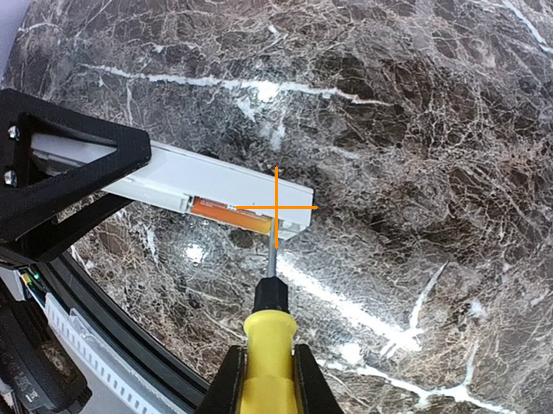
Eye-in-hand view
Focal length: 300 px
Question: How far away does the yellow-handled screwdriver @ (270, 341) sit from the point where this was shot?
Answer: 8.9cm

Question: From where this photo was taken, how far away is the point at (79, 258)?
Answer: 25.3cm

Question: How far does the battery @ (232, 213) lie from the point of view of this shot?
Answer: 14.9cm

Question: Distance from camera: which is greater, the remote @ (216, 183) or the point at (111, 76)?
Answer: The point at (111, 76)

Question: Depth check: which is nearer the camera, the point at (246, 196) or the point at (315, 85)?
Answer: The point at (246, 196)

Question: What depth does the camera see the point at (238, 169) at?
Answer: 13.9cm

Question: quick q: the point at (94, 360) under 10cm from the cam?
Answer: No

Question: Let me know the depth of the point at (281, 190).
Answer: 14.4cm

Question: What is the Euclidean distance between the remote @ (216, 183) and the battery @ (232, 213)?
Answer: 2.1cm

